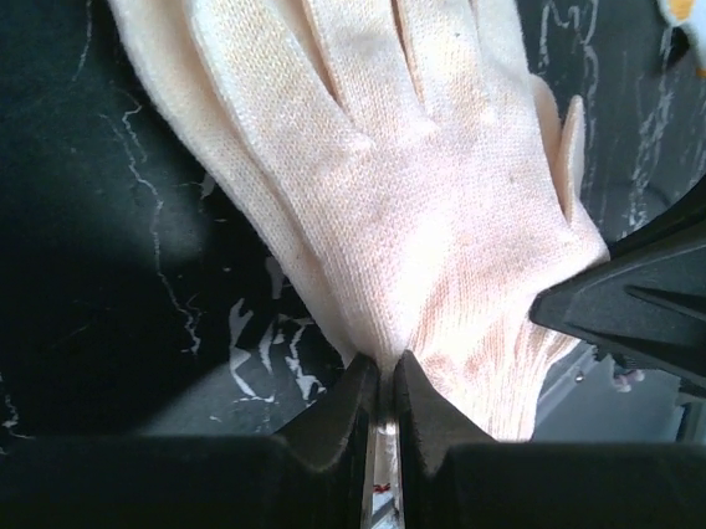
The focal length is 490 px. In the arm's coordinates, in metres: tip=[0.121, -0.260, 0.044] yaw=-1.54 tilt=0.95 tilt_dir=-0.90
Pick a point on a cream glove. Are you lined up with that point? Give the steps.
Cream glove: pixel (388, 144)
Going straight down, the gripper lands at: (312, 328)
Offset right in the image ≈ 0.004 m
Offset up in the image ≈ 0.063 m
Image right, in the arm's axes = (cos(yaw), sin(yaw)) = (cos(-1.54), sin(-1.54)) = (0.031, -1.000)
Image up, in the arm's axes = (-sin(yaw), cos(yaw)) = (1.000, 0.031)
Move = offset right × image right + offset up × image up = 0.004 × (0.031, -1.000) + 0.063 × (1.000, 0.031) = (0.063, -0.002) m
Goal = tip + move = (0.121, -0.260) + (0.063, -0.002) = (0.184, -0.262) m
Distance to move = √(0.063² + (-0.002)²) = 0.063 m
Lined up (within 0.02 m)? 0.063 ≥ 0.02, so no
